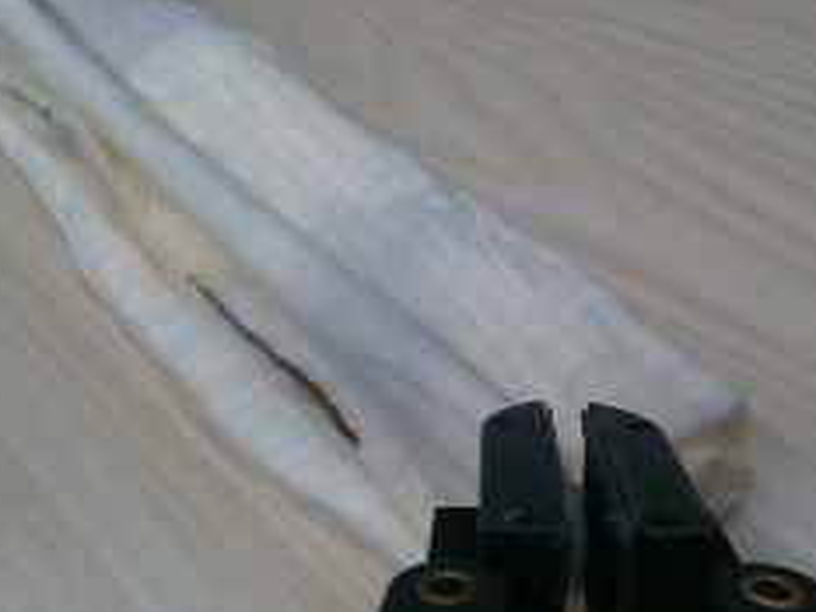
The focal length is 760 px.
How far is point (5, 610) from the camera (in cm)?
14.4
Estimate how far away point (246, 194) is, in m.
0.175
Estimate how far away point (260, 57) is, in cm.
19.8
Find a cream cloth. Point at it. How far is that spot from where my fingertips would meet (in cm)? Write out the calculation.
Where the fingertips would meet: pixel (549, 453), depth ≈ 11.2 cm
Cream cloth: pixel (285, 257), depth ≈ 16.2 cm
Forward = object depth − fingertip depth = 16.2 − 11.2 = 5.0 cm
Right of the fingertips ≈ -5.2 cm
Down from the fingertips ≈ -3.9 cm
Total distance = √(forward² + right² + down²) = √(5.0² + (-5.2)² + (-3.9)²) = 8.2 cm
